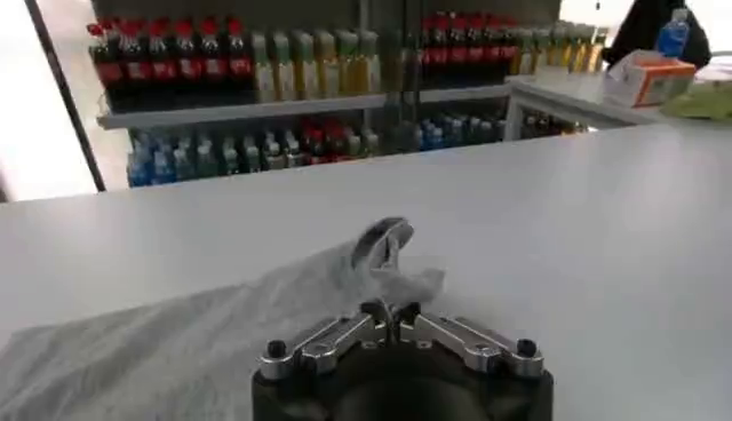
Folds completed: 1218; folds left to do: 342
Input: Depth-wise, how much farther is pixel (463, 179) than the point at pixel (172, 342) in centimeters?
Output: 25.8 centimetres
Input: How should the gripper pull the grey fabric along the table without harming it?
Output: Pinch it firmly and pull slowly.
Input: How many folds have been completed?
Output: 1218 folds
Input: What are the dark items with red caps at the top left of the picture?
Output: Bottles of dark drink
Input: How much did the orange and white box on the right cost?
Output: Can't tell from the photo.
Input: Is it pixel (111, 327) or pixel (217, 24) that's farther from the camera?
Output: pixel (217, 24)
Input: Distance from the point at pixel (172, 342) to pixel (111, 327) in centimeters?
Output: 5.3 centimetres
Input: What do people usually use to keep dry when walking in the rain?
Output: An umbrella or a raincoat
